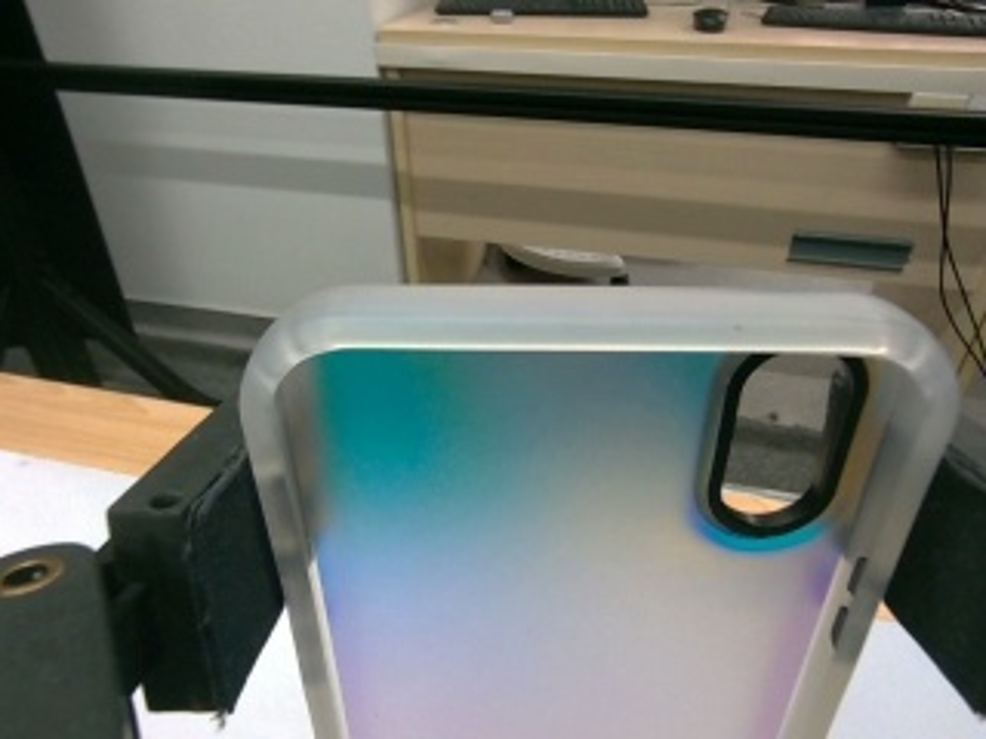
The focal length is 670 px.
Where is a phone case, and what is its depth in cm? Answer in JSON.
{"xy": [540, 592], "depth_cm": 8.0}
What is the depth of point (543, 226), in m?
1.41
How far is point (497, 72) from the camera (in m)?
1.19
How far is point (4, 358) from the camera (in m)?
1.54
